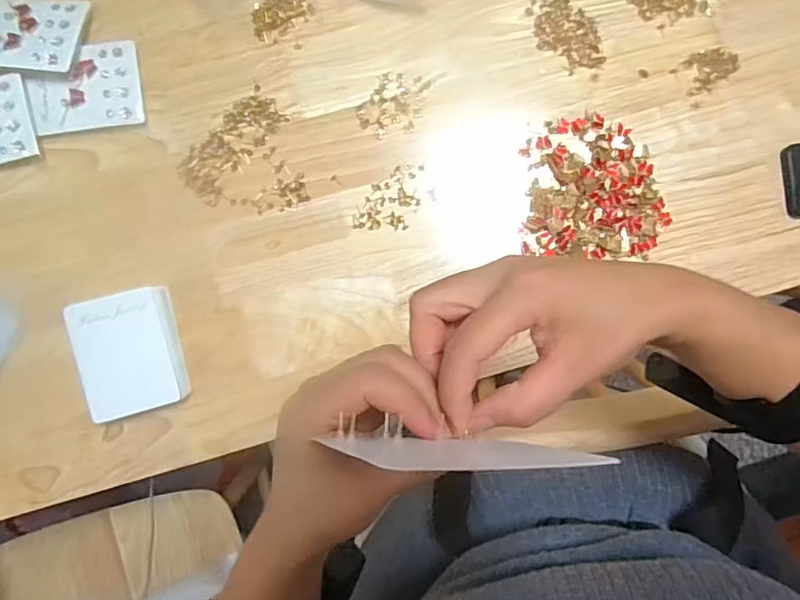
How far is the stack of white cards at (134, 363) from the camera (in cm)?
51.6
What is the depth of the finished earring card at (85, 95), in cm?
53.7
